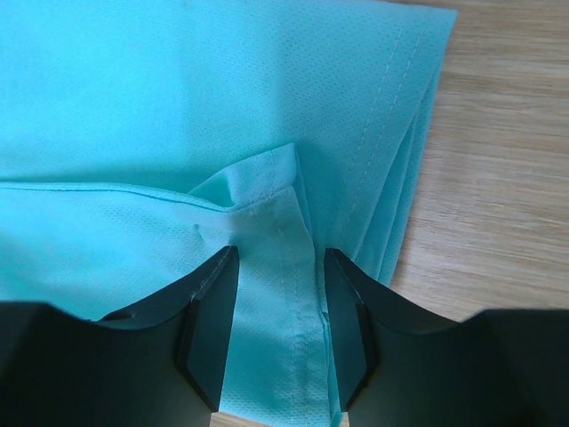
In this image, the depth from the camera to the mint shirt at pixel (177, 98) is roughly 15 cm.
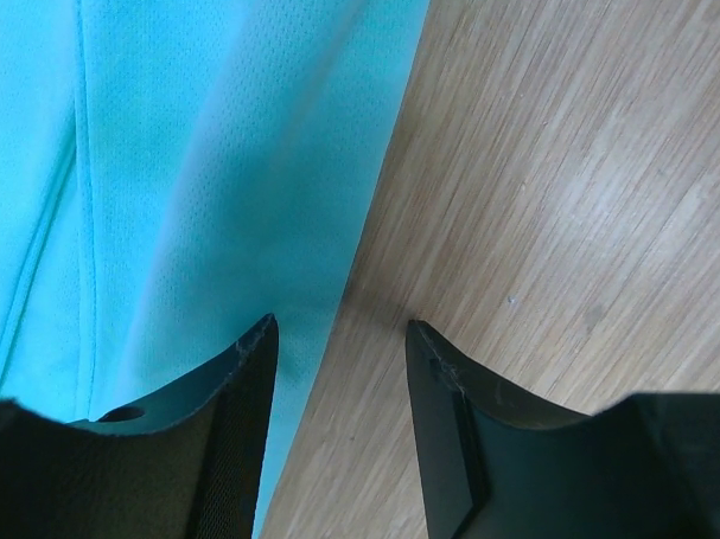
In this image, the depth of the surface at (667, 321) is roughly 13 cm.
